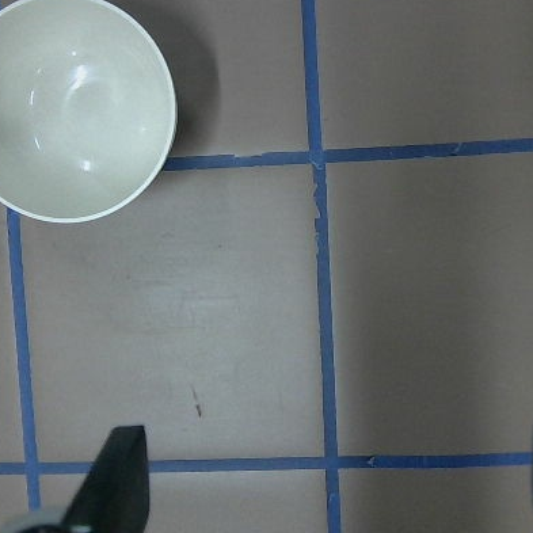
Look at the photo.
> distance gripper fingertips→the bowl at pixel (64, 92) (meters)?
Approximately 0.389 m
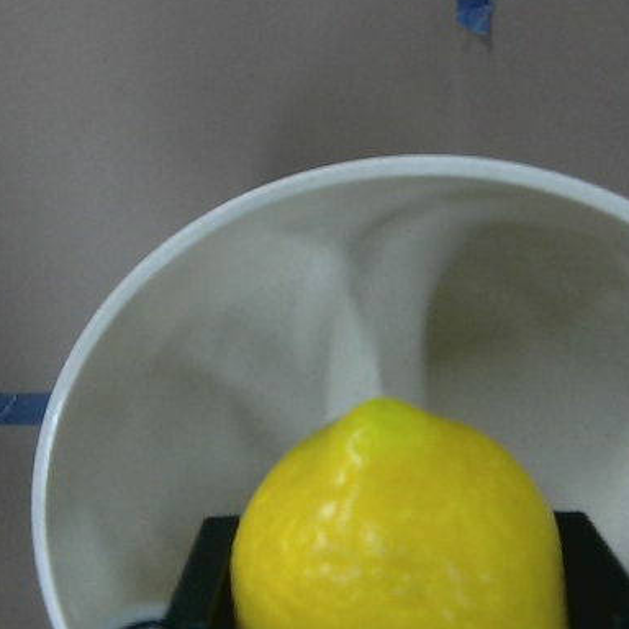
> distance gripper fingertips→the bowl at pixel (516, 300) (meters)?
Approximately 0.073 m
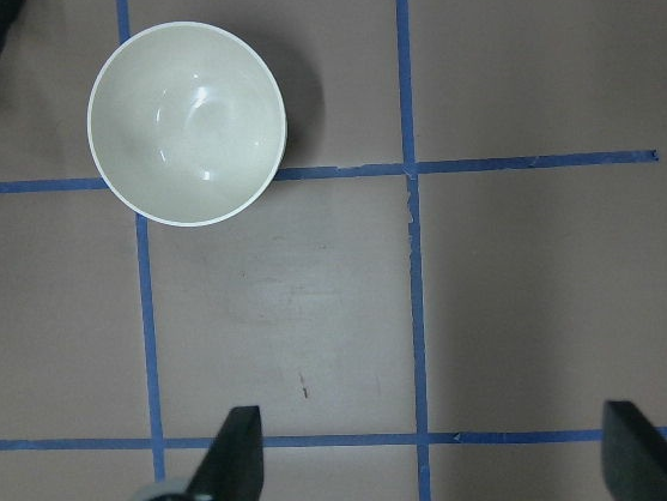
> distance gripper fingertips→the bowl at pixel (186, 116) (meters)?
Approximately 0.388 m
